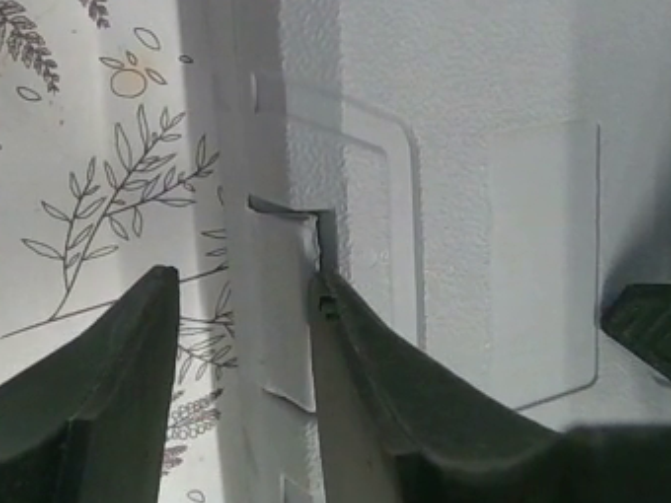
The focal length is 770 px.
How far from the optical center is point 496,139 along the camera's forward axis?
0.524 feet

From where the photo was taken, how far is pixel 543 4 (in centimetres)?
15.8

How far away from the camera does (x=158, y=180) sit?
175mm

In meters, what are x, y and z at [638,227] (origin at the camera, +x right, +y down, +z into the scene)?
(0.070, -0.006, 0.187)

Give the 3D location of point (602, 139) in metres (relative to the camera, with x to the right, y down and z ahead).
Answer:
(0.059, -0.025, 0.175)

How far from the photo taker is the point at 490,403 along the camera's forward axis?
88 millimetres

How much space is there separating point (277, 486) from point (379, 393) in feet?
0.33

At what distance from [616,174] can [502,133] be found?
36 mm

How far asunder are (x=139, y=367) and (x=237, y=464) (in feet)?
0.38

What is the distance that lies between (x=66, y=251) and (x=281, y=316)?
0.173 feet

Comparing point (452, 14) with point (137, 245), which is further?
point (137, 245)

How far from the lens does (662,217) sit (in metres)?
0.19

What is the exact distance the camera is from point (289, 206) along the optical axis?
14.3cm

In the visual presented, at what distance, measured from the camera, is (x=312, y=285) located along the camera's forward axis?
142 millimetres

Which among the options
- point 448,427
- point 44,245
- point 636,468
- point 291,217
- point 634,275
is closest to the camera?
point 636,468

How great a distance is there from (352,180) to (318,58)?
0.02 meters

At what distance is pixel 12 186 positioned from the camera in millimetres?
159

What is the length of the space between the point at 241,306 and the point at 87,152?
5.0 centimetres

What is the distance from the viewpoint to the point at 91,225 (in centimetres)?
17.0

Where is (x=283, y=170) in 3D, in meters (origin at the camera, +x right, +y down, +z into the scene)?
(-0.010, -0.015, 0.142)

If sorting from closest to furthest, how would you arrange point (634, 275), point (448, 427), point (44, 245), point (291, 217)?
point (448, 427) → point (291, 217) → point (44, 245) → point (634, 275)

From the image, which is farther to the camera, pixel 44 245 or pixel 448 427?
pixel 44 245

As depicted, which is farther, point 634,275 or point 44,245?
point 634,275
